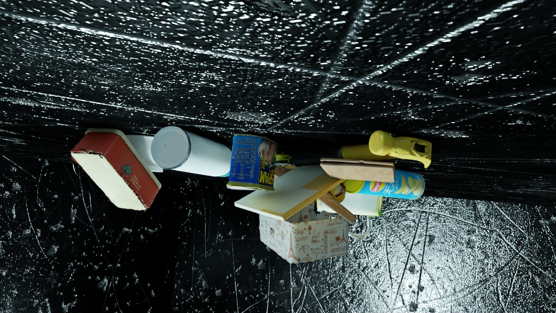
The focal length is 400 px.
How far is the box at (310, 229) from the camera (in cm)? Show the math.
Edge pixels: (260, 240), (348, 222)
True size parallel to the image plane ≈ 18.1 cm
Size in pixels = sqrt((348 - 260)^2 + (240 - 222)^2) = 90 px
Distance from the camera = focal length * true size / size in pixels = 400 * 18.1 / 90 = 80.4 cm
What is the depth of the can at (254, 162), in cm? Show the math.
Edge pixels: (251, 134), (251, 190)
True size parallel to the image plane ≈ 9.1 cm
Size in pixels = 190 - 134 = 56 px
Distance from the camera = focal length * true size / size in pixels = 400 * 9.1 / 56 = 65.0 cm
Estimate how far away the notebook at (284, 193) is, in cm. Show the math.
Edge pixels: (235, 205), (342, 179)
True size parallel to the image plane ≈ 19.3 cm
Size in pixels = sqrt((342 - 235)^2 + (205 - 179)^2) = 110 px
Distance from the camera = focal length * true size / size in pixels = 400 * 19.3 / 110 = 70.2 cm
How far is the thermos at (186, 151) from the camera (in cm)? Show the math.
Edge pixels: (151, 145), (230, 157)
True size parallel to the image plane ≈ 14.3 cm
Size in pixels = sqrt((230 - 151)^2 + (157 - 145)^2) = 80 px
Distance from the camera = focal length * true size / size in pixels = 400 * 14.3 / 80 = 71.5 cm
